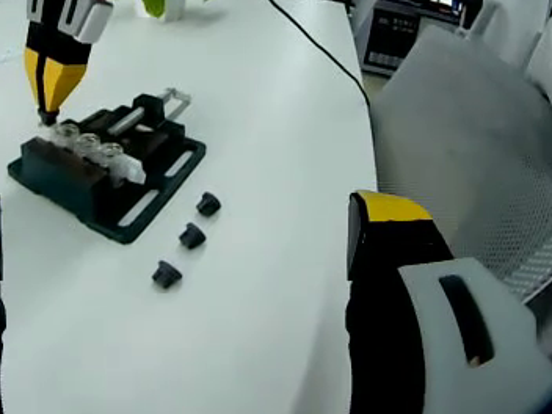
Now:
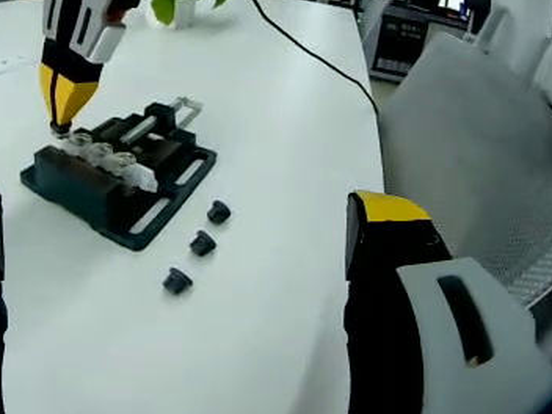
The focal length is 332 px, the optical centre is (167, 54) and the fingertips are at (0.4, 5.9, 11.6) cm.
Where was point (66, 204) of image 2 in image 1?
[53, 196]
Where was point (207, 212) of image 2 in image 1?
[197, 204]
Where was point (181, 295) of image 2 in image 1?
[171, 289]
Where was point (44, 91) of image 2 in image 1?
[31, 77]
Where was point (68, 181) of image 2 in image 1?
[55, 172]
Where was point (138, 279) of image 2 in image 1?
[128, 273]
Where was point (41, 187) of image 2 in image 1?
[28, 179]
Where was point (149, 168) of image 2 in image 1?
[137, 159]
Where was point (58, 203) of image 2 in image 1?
[45, 195]
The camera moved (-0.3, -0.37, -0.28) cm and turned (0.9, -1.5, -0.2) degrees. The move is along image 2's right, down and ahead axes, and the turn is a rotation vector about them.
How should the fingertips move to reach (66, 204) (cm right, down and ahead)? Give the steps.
In image 1: (53, 196)
Lens distortion: too large to triangulate
Estimated depth ≈ 24.4 cm
Right of the camera ≈ -8.3 cm
Down from the camera ≈ 12.4 cm
Offset = (right, down, depth) - fingertips = (-8.3, 12.4, 24.4) - (0.4, 5.9, 11.6) = (-8.7, 6.5, 12.8) cm
Between the fingers? no
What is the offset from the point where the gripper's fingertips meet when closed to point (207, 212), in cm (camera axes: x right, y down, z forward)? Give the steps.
In image 1: (197, 204)
Lens distortion: too large to triangulate
Estimated depth ≈ 25.6 cm
Right of the camera ≈ 3.4 cm
Down from the camera ≈ 13.4 cm
Offset = (right, down, depth) - fingertips = (3.4, 13.4, 25.6) - (0.4, 5.9, 11.6) = (3.0, 7.5, 14.0) cm
Between the fingers? no
